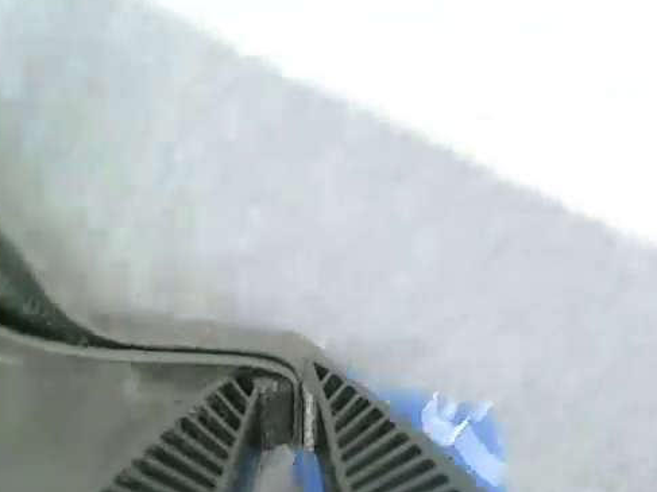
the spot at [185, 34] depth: 50cm.
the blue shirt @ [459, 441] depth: 41cm.
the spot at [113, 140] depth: 45cm.
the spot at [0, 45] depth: 46cm.
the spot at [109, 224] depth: 41cm.
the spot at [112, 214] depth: 41cm.
